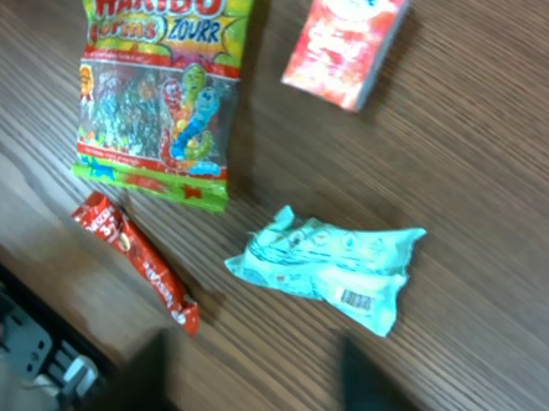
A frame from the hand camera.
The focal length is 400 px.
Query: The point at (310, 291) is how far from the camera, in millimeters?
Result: about 290 mm
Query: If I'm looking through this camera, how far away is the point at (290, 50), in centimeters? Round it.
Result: about 28 cm
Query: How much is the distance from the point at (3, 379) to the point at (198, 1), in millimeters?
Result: about 417 mm
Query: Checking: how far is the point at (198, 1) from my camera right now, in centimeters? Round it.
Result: about 27 cm
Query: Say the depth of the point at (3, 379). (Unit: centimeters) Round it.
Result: about 40 cm
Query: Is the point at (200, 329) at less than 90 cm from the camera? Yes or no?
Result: yes
